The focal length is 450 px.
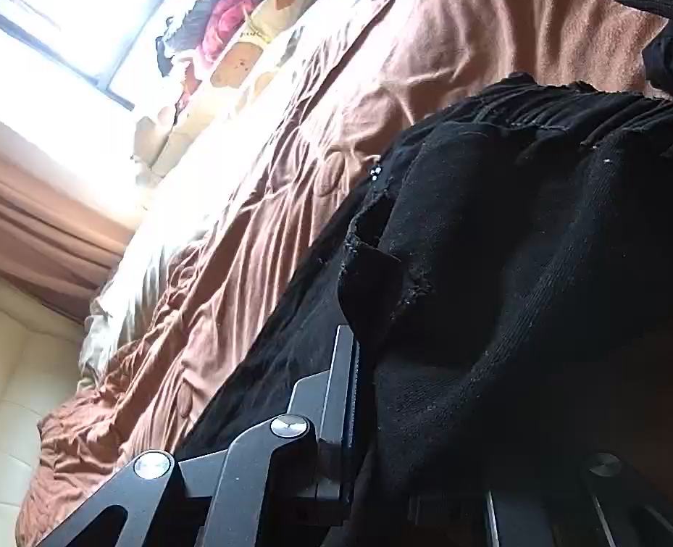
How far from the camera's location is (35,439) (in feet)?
4.045

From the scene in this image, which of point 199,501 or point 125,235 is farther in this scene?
point 125,235

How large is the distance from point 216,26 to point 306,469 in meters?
1.814

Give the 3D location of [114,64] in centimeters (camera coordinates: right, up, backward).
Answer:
(-120.6, 107.3, -210.1)

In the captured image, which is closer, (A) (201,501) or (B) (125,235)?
(A) (201,501)

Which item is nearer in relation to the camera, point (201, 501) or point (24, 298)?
point (201, 501)

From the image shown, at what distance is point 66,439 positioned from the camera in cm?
104.8

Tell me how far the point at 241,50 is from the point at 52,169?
0.855 m

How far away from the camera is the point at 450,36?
45.3 cm

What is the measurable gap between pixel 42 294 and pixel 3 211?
1.394 ft

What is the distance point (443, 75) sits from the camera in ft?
1.437

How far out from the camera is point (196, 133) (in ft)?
5.154

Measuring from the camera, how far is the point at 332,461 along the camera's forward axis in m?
0.076

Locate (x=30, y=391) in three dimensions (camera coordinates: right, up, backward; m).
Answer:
(-1.110, -0.444, -1.380)

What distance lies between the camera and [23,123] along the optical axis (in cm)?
141.0

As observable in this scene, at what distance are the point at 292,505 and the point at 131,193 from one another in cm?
181.9

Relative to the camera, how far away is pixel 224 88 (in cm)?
151.1

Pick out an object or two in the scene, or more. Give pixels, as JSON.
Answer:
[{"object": "pants", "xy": [560, 208]}]
